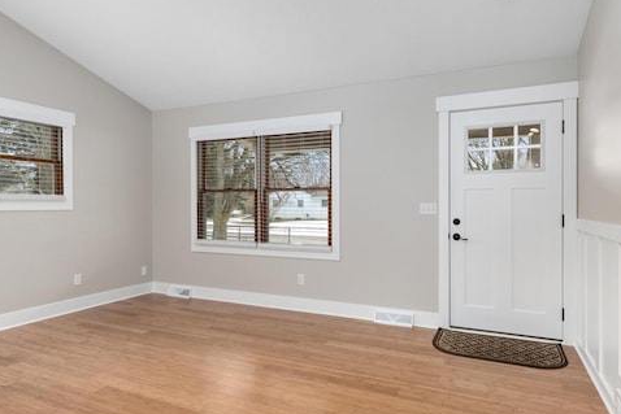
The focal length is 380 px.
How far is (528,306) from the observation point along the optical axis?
10.7 ft

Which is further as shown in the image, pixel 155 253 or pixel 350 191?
pixel 155 253

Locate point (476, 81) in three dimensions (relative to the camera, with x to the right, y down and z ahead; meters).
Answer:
(1.55, -1.17, 3.45)

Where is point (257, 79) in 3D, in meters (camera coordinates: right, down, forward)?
(-0.57, -1.40, 4.19)

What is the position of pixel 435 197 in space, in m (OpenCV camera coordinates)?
(1.22, -0.09, 3.61)

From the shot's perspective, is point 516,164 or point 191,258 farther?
point 191,258

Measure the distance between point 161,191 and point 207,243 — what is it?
1.03 metres

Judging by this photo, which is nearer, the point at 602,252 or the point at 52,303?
the point at 602,252

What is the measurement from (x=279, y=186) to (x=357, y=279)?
143 centimetres

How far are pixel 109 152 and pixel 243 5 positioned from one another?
2693 mm

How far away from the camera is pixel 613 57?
81.6 inches

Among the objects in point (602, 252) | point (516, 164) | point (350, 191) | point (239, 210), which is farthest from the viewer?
point (239, 210)

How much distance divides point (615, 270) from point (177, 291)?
15.2 ft

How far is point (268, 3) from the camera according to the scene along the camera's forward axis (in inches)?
122

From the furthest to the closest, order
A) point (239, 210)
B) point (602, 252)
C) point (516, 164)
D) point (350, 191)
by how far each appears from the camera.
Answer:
point (239, 210) → point (350, 191) → point (516, 164) → point (602, 252)

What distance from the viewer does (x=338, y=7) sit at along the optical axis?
119 inches

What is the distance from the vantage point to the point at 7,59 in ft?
12.6

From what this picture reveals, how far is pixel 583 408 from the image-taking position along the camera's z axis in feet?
7.08

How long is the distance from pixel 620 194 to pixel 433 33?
6.25 ft

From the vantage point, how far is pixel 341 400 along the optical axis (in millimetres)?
2316

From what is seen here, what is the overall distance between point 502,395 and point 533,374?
453 millimetres

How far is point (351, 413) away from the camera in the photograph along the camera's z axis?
85.2 inches

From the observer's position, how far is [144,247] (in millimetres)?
5219
